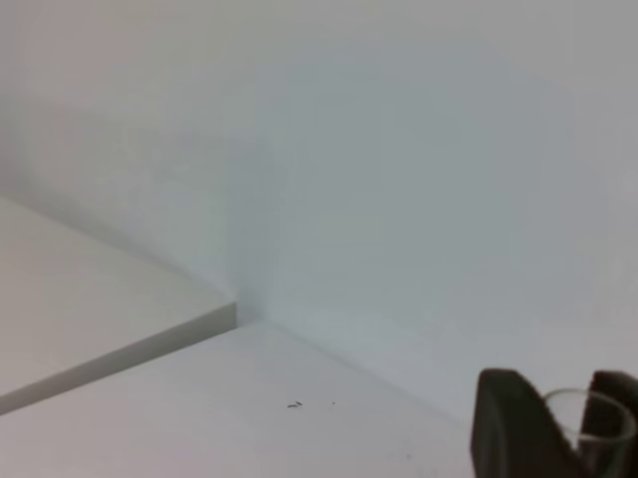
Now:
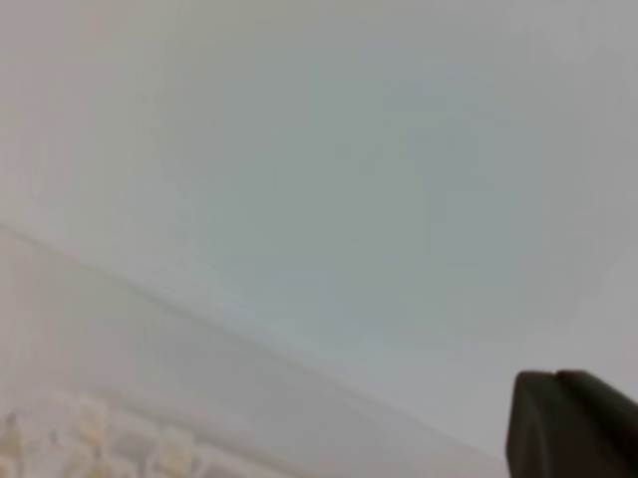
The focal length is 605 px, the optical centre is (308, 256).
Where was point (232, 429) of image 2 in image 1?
out of view
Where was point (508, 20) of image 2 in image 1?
out of view
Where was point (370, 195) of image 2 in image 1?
out of view
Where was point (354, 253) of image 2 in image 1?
out of view
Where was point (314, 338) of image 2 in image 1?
out of view
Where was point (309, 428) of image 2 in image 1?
out of view
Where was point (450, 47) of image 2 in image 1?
out of view
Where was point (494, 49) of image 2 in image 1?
out of view
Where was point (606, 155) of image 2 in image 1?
out of view
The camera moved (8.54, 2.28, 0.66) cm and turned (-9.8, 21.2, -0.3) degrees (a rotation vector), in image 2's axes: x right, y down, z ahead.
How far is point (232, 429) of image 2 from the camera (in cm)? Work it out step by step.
Match in image 1: out of view, so can't triangulate
Depth by eye ≈ 34.4 cm
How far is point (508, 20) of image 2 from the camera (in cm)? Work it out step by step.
Match in image 1: out of view, so can't triangulate
Depth by eye ≈ 34.1 cm
